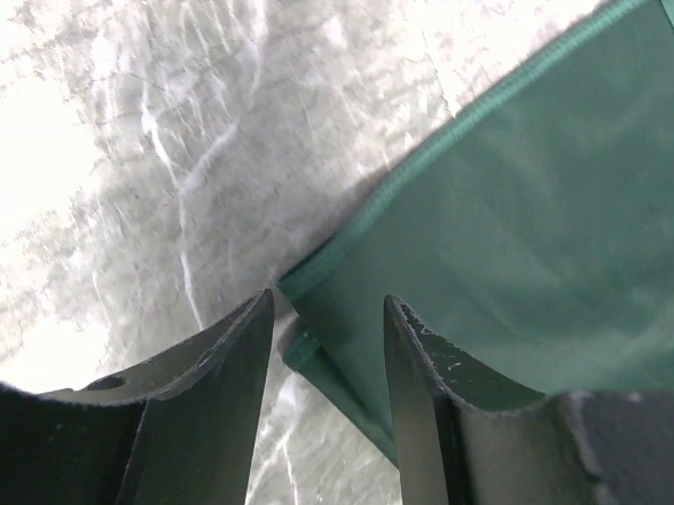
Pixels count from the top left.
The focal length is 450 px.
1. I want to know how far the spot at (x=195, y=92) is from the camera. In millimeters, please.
Roughly 144 mm.
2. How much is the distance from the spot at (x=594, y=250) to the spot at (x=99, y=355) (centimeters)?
My estimate is 23.7 cm.
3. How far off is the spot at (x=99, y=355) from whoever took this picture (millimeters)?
153 mm from the camera.
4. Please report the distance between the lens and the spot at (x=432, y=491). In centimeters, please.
I'd estimate 6.9 cm.
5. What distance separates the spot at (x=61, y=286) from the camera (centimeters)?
14.3 cm from the camera.
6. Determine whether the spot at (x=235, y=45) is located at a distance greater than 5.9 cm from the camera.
yes
